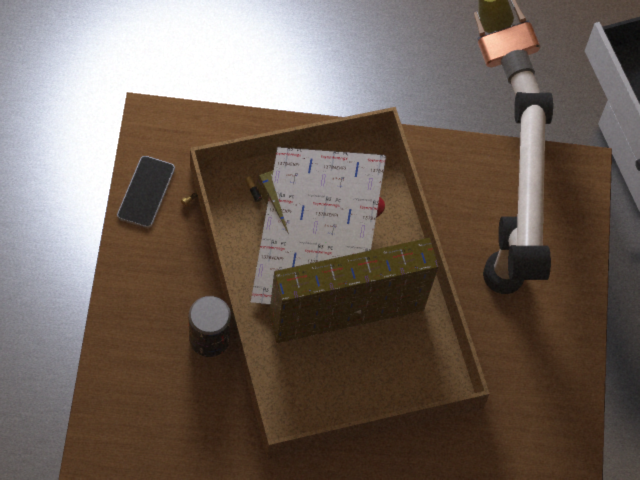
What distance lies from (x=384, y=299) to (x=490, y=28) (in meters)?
0.653

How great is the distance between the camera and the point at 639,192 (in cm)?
413.8

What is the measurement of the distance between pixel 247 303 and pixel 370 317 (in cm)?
22.7

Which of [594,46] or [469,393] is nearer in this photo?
[469,393]

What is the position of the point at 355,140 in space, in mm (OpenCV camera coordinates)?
(68, -191, 3363)

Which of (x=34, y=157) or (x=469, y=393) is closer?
(x=469, y=393)

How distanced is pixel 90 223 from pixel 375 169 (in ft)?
3.629

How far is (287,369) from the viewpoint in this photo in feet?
10.315

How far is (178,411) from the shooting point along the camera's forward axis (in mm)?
3099

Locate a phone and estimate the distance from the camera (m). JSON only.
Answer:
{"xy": [146, 192], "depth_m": 3.280}

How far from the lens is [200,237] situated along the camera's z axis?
3254 mm

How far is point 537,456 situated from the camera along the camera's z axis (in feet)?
10.177

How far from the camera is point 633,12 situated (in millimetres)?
4440

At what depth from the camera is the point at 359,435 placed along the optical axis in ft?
10.122

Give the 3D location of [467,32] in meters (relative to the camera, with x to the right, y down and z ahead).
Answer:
(0.370, -0.520, 4.383)

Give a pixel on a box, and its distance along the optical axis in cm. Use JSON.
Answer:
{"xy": [352, 290], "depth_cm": 302.1}

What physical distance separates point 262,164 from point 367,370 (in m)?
0.461

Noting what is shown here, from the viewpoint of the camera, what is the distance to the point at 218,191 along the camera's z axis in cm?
329.6

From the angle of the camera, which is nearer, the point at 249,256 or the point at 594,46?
the point at 249,256
